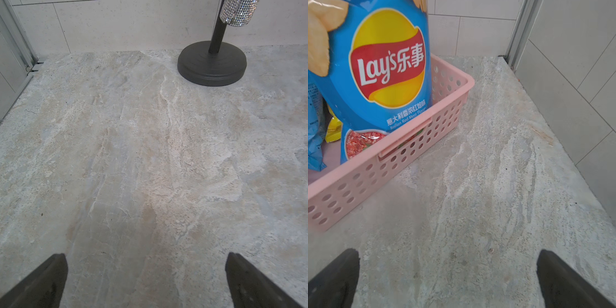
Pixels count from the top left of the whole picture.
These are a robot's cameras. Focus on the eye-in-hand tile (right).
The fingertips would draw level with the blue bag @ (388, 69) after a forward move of 12 centimeters.
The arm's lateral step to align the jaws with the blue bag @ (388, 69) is 6 centimeters left.
